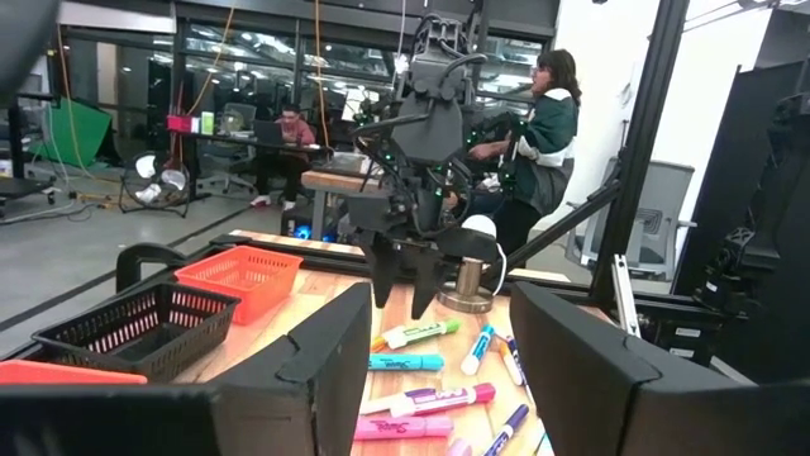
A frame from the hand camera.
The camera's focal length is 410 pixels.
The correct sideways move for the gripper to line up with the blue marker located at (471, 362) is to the right.
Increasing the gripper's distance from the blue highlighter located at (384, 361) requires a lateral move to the right.
